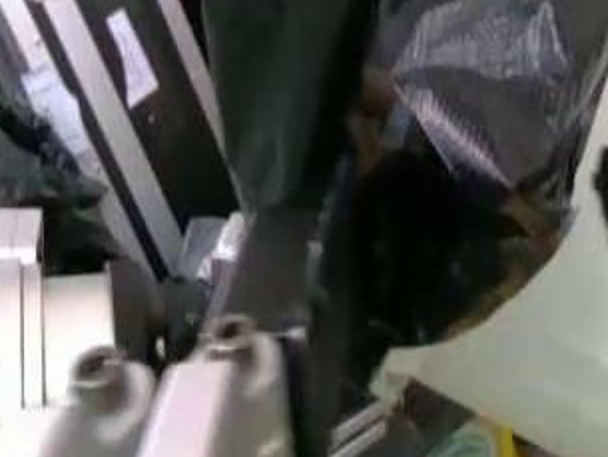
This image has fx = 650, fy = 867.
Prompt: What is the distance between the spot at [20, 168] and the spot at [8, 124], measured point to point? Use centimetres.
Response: ~6.4 cm

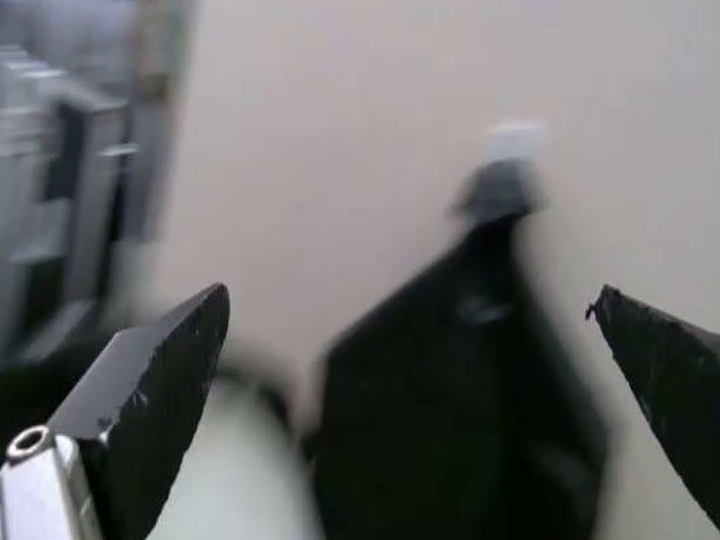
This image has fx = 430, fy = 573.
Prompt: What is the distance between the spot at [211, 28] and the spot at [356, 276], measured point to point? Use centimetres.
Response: ~46.5 cm

